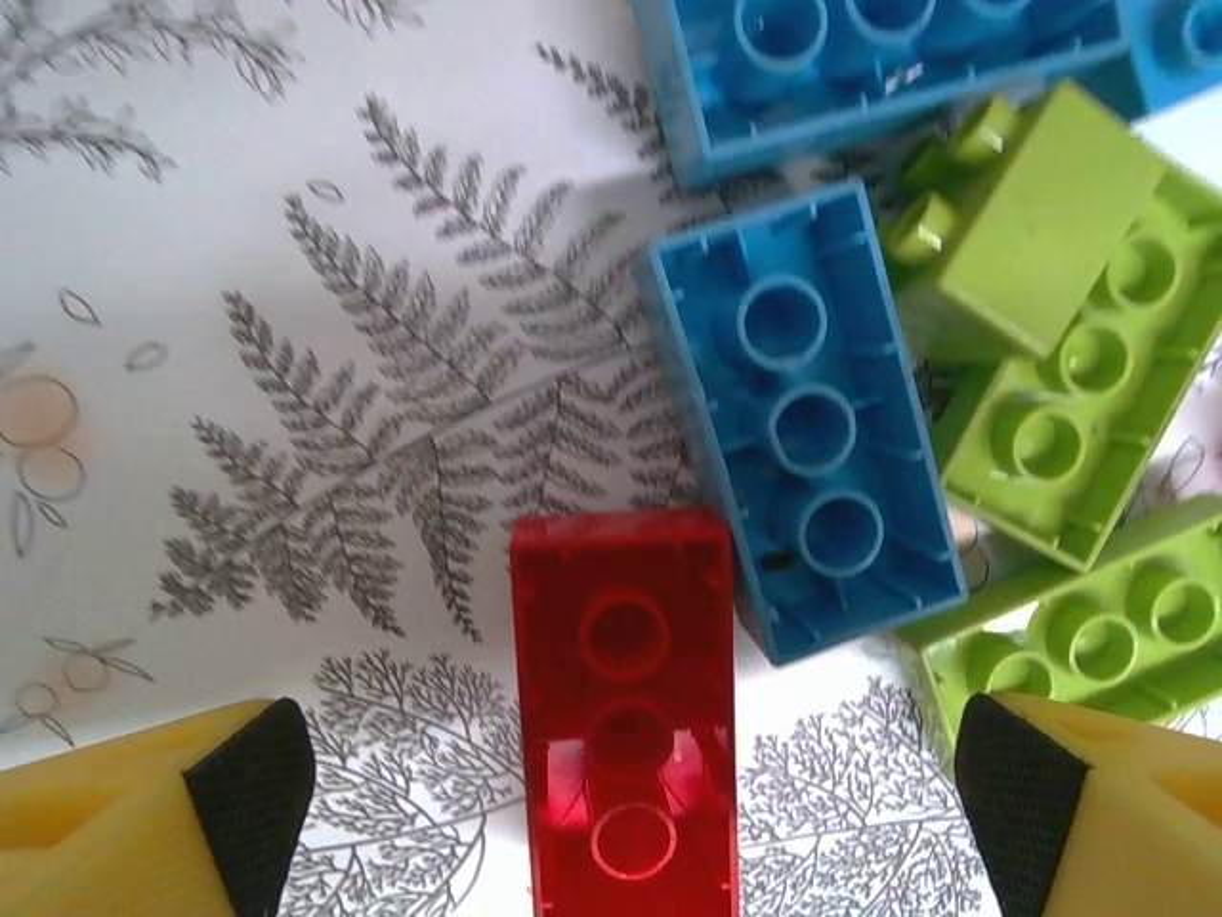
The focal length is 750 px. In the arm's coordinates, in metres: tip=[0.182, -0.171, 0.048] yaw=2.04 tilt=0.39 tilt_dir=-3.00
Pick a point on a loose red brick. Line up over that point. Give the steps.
Loose red brick: pixel (621, 747)
Going straight down, the gripper lands at: (618, 687)
Gap right in the image ≈ 0.000 m
Gap up in the image ≈ -0.010 m
Image right, in the arm's axes = (cos(yaw), sin(yaw)) = (cos(2.04), sin(2.04)) = (-0.452, 0.892)
Image up, in the arm's axes = (-sin(yaw), cos(yaw)) = (-0.892, -0.452)
Move = gap right * image right + gap up * image up = 0.000 * (-0.452, 0.892) + (-0.010) * (-0.892, -0.452) = (0.009, 0.005) m
Target = tip + move = (0.182, -0.171) + (0.009, 0.005) = (0.191, -0.166) m
Length of the move = sqrt(0.009^2 + 0.005^2) = 0.010 m
Lined up to begin with (within 0.02 m)? 0.010 < 0.02, so yes
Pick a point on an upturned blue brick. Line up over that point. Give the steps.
Upturned blue brick: pixel (802, 430)
Going straight down, the gripper lands at: (618, 687)
Gap right in the image ≈ 0.030 m
Gap up in the image ≈ 0.037 m
Image right, in the arm's axes = (cos(yaw), sin(yaw)) = (cos(2.04), sin(2.04)) = (-0.452, 0.892)
Image up, in the arm's axes = (-sin(yaw), cos(yaw)) = (-0.892, -0.452)
Move = gap right * image right + gap up * image up = 0.030 * (-0.452, 0.892) + 0.037 * (-0.892, -0.452) = (-0.047, 0.010) m
Target = tip + move = (0.182, -0.171) + (-0.047, 0.010) = (0.135, -0.161) m
Length of the move = sqrt((-0.047)^2 + 0.010^2) = 0.048 m
Lined up to begin with (within 0.02 m)? 0.048 >= 0.02, so no
